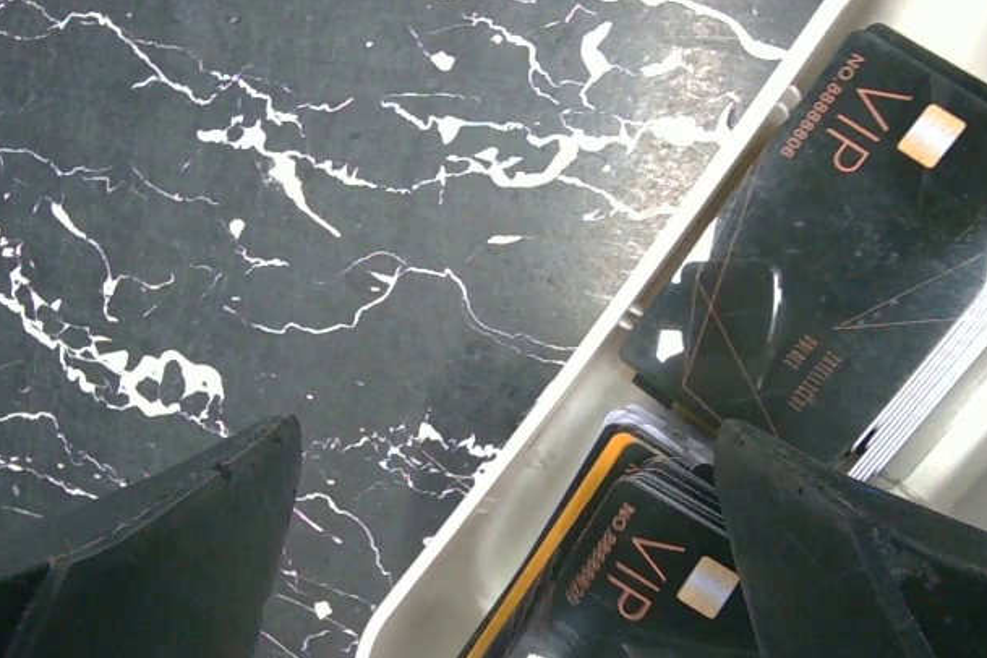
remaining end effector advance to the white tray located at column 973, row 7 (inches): 4.2
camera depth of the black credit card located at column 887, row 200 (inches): 5.8
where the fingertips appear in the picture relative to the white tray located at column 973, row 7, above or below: below
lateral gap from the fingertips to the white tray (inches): right: 4.9
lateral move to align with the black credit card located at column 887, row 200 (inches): right: 3.2
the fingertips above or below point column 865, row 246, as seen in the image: below
